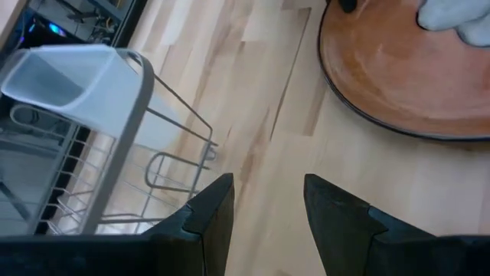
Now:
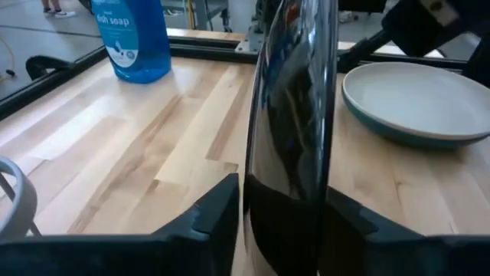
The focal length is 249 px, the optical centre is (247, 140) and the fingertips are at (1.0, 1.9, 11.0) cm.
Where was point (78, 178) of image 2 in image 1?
[192, 52]
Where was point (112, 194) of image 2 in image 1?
[216, 60]
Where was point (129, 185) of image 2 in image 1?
[225, 51]
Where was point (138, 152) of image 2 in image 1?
[226, 22]
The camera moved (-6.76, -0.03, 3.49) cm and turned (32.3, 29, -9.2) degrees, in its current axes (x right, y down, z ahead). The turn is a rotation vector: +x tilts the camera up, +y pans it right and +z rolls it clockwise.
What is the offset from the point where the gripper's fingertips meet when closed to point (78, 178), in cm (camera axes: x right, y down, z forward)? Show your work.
In image 1: (192, 52)
Lens distortion: small, but the shift is too small to rely on once the turn is undone
Estimated depth ≈ 27.7 cm
Right of the camera ≈ -19.0 cm
Down from the camera ≈ 4.3 cm
Offset = (right, down, depth) − fingertips = (-19.0, 4.3, 27.7) − (1.0, 1.9, 11.0) = (-20.0, 2.4, 16.7) cm
Between the fingers? no
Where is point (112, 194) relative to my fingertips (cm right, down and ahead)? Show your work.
In image 1: (216, 60)
Lens distortion: small
With the camera's turn undone = (216, 60) rotated by (-32.3, -29, 9.2) degrees = (70, 189)
Disparity in x = 70 − 112 = -42 px
Pixels from centre = 70 − 247 = -177 px
Depth = (focal length × move right − pixels from centre × move ahead) / disparity = (249 × (-6.76) − (-177) × 3.49) / (-42) = (-1683.24 − (-617.73)) / (-42) = -1065.51 / (-42) = 25.4 cm
Right of the camera = (x − centre x) × depth / focal length = (112 − 247) × 25.4 / 249 = -13.8 cm
Down from the camera = (y − centre y) × depth / focal length = (194 − 140) × 25.4 / 249 = 5.5 cm
Offset = (right, down, depth) − fingertips = (-13.8, 5.5, 25.4) − (1.0, 1.9, 11.0) = (-14.8, 3.6, 14.4) cm
Between the fingers? no
